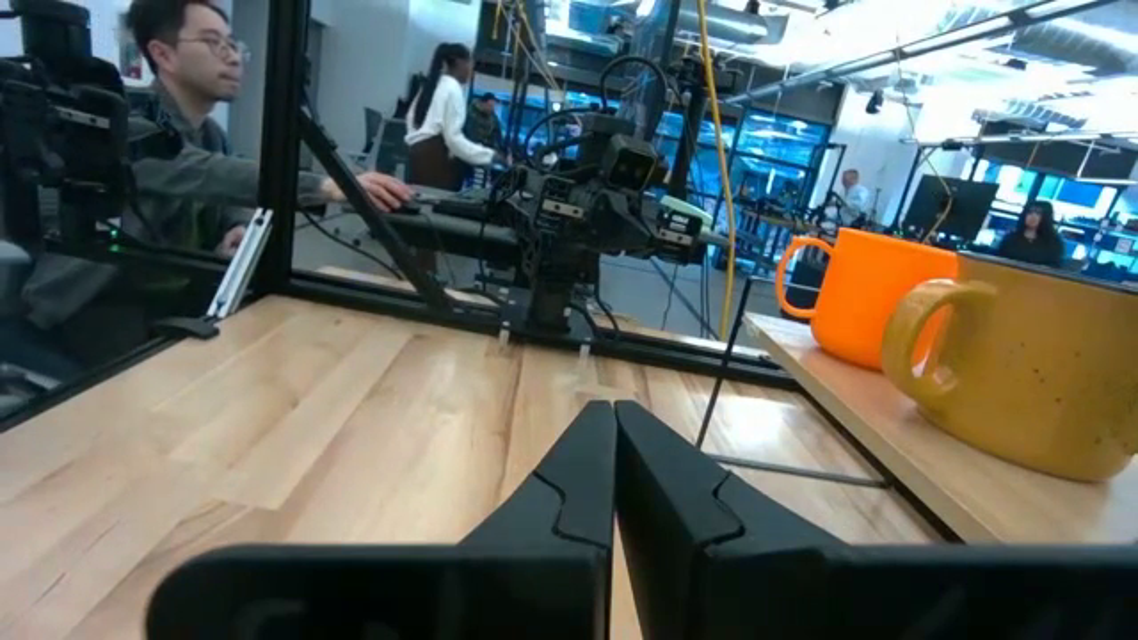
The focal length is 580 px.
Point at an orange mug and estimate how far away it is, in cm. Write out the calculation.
Pixel: (879, 264)
Edge pixels: (844, 360), (875, 234)
Span in pixels = sqrt((875 - 844)**2 + (360 - 234)**2) = 130 px
Actual span ~ 8.9 cm
Distance from the camera = focal length * actual span / span in pixels = 580 * 8.9 / 130 = 39.7 cm
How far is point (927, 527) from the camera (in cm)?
51.7
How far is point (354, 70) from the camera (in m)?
4.736
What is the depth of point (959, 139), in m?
4.510
